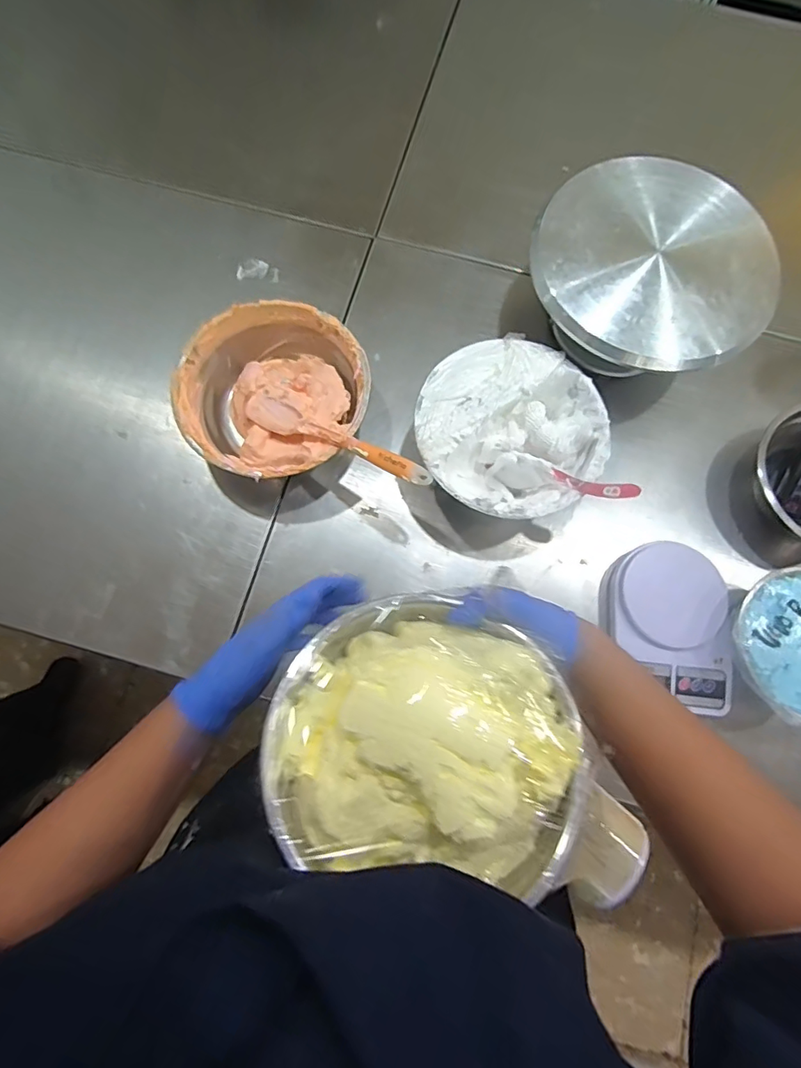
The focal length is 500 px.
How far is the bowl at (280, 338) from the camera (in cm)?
63.7
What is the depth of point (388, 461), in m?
0.57
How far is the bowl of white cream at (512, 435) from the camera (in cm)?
62.0
